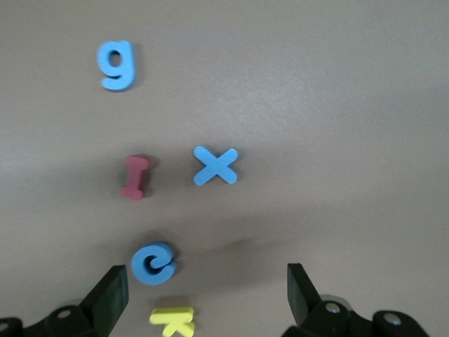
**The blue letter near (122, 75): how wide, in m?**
approx. 0.024 metres

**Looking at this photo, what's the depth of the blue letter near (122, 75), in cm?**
approx. 19.0 centimetres

